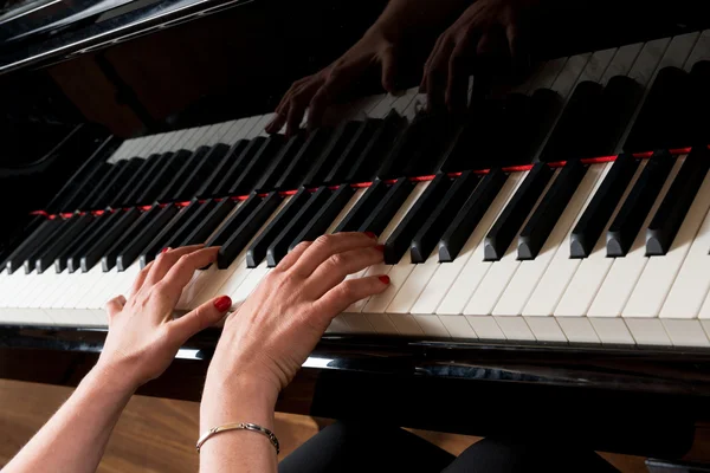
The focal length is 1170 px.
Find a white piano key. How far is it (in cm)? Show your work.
Pixel: (591, 270)
Edges: (568, 316), (640, 167)
Size in pixels = √((640 − 568)² + (316 − 167)²) = 165 px
Real size ≈ 11.6 cm
Distance = focal length × real size ÷ size in pixels = 1170 × 11.6 ÷ 165 = 82.3 cm
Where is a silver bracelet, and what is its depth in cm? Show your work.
Pixel: (239, 428)
Edges: (204, 433), (275, 435)
Size in pixels = √((275 − 204)² + (435 − 433)²) = 71 px
Real size ≈ 5.3 cm
Distance = focal length × real size ÷ size in pixels = 1170 × 5.3 ÷ 71 = 87.3 cm
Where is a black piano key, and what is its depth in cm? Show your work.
Pixel: (638, 205)
Edges: (610, 256), (666, 151)
Size in pixels = √((666 − 610)² + (256 − 151)²) = 119 px
Real size ≈ 8.6 cm
Distance = focal length × real size ÷ size in pixels = 1170 × 8.6 ÷ 119 = 84.6 cm
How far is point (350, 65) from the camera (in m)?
0.999
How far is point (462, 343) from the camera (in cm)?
86.8
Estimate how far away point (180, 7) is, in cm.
105.4
